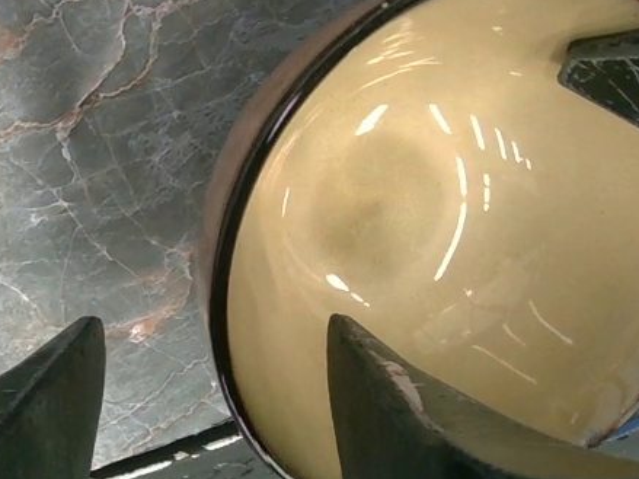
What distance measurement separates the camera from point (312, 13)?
0.589 ft

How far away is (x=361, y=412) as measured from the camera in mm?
109

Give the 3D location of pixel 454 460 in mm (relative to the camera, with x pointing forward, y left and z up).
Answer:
(71, -14, -24)

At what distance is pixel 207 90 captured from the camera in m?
0.17

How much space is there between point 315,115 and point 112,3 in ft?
0.20

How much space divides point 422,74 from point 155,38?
7.1 cm

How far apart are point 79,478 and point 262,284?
0.208 ft

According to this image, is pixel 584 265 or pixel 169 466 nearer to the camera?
pixel 584 265

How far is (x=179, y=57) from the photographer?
0.558 feet

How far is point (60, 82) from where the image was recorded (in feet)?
0.53

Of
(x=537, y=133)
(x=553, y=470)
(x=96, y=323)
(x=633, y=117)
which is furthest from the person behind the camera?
(x=537, y=133)

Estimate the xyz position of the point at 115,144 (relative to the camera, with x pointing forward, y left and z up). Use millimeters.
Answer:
(171, 57, 27)

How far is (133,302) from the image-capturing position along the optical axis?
186 millimetres

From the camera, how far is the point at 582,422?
0.17 metres

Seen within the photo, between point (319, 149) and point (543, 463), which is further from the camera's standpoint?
point (319, 149)

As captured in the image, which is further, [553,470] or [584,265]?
[584,265]

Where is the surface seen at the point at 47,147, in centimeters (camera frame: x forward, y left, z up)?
(16.4, 7.5, 2.5)

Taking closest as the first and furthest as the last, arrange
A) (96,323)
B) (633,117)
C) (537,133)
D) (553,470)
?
(553,470) < (96,323) < (633,117) < (537,133)

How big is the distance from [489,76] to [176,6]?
0.08m

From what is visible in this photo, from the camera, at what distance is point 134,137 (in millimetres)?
172

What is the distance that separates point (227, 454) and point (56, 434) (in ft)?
0.42

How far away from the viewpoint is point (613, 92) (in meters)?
0.15

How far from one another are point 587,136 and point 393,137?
0.05 meters
